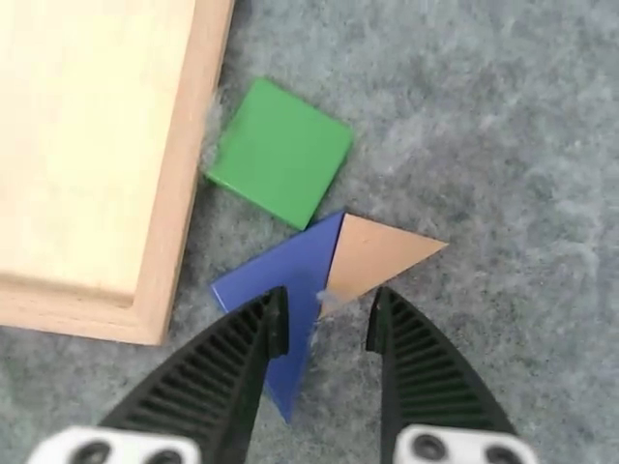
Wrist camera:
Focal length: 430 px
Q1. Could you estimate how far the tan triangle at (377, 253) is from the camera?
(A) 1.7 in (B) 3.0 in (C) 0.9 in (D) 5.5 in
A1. (D)

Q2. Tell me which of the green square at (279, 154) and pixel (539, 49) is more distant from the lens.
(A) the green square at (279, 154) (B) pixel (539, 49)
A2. (B)

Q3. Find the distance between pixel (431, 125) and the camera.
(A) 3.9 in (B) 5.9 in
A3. (B)

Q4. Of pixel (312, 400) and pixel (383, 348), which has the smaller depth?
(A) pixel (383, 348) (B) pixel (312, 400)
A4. (A)

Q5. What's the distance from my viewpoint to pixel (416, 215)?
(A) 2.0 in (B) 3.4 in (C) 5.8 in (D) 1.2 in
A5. (C)

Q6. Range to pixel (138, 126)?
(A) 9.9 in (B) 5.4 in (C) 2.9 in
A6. (B)

